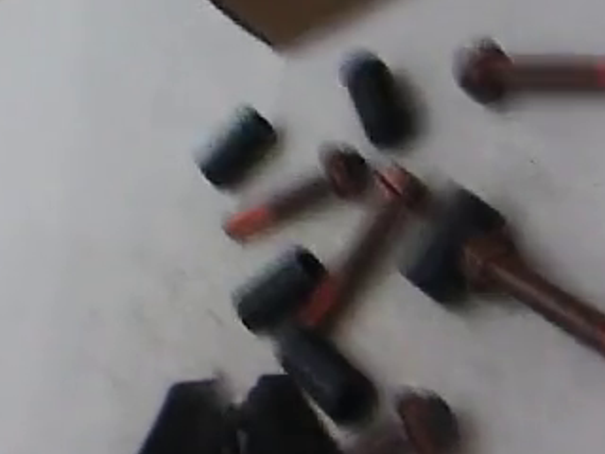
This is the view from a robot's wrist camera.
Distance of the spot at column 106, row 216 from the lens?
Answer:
36.7 centimeters.
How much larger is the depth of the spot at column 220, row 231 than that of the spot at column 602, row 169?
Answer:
7.7 centimeters.
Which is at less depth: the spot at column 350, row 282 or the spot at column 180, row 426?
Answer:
The spot at column 180, row 426.
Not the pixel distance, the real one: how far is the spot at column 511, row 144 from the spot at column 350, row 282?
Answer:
6.2 centimeters.
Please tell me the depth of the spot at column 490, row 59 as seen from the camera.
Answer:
28.2 centimeters.
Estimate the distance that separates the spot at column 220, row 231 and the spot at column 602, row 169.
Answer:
13.2 centimeters.
